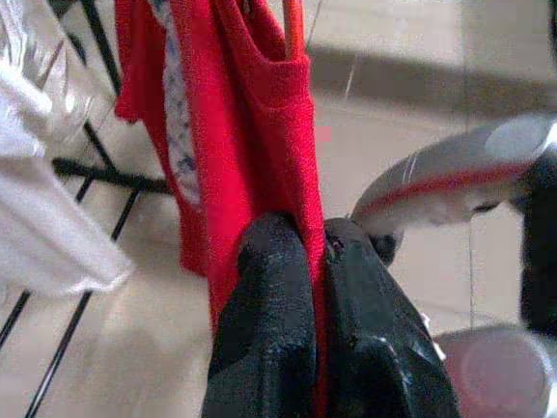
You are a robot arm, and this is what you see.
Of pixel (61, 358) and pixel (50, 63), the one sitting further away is pixel (61, 358).
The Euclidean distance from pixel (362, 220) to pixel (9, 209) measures 54 centimetres.
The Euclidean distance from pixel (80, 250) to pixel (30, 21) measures 40 centimetres.
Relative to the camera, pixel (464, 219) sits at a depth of 47 centimetres.
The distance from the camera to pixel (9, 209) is 59 centimetres.
